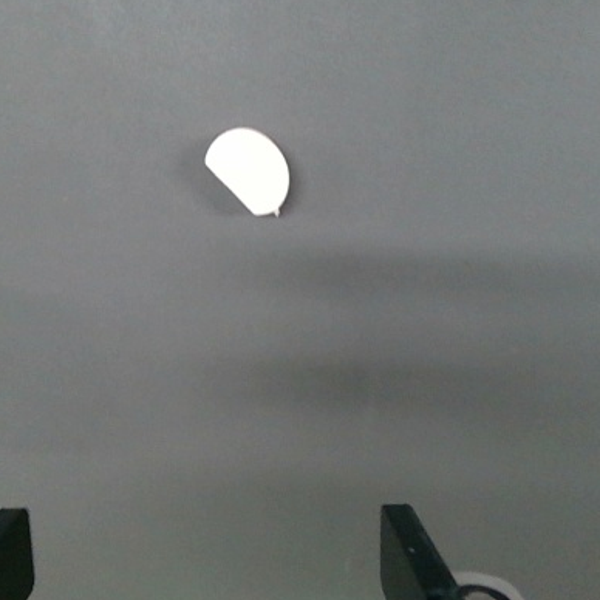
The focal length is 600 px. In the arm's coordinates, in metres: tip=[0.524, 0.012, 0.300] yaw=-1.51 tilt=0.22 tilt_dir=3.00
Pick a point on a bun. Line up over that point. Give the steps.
Bun: at (251, 169)
Where the gripper would land: (250, 276)
Offset right in the picture ~ 0.003 m
Offset up in the picture ~ 0.084 m
Picture right, in the arm's axes = (cos(yaw), sin(yaw)) = (cos(-1.51), sin(-1.51)) = (0.061, -0.998)
Picture up, in the arm's axes = (-sin(yaw), cos(yaw)) = (0.998, 0.061)
Move = offset right * picture right + offset up * picture up = 0.003 * (0.061, -0.998) + 0.084 * (0.998, 0.061) = (0.084, 0.002) m
Goal = tip + move = (0.524, 0.012) + (0.084, 0.002) = (0.608, 0.014) m
Distance to move = sqrt(0.084**2 + 0.002**2) = 0.084 m
Lined up already (within 0.02 m)? 0.084 >= 0.02, so no
